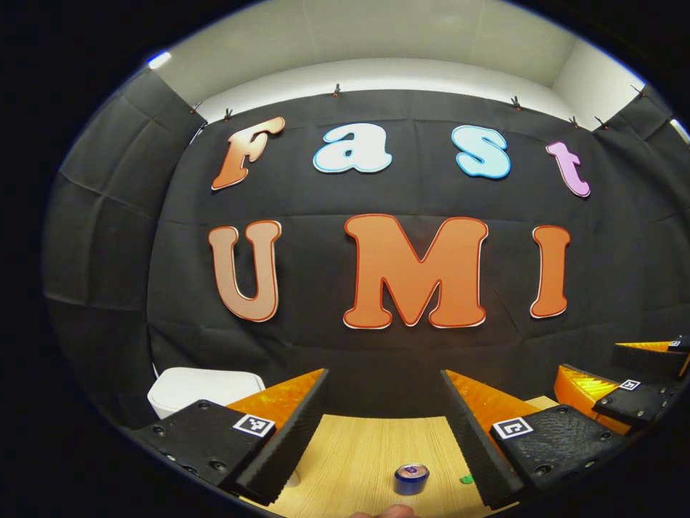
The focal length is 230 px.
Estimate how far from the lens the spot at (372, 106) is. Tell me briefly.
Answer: The depth of the spot at (372, 106) is 68.8 centimeters.
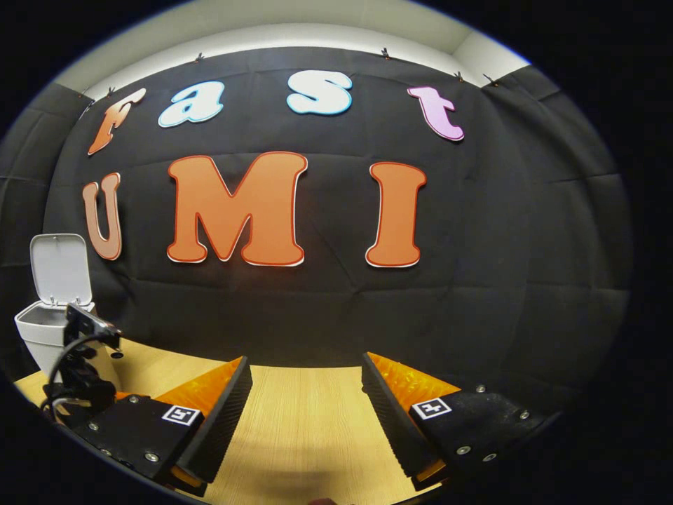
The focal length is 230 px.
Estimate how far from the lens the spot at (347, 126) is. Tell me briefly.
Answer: The depth of the spot at (347, 126) is 48.1 centimeters.
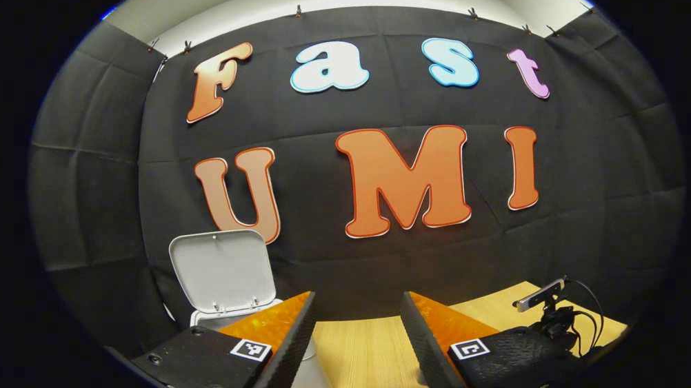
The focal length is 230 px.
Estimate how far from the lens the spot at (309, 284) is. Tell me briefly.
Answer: The depth of the spot at (309, 284) is 64.3 centimeters.
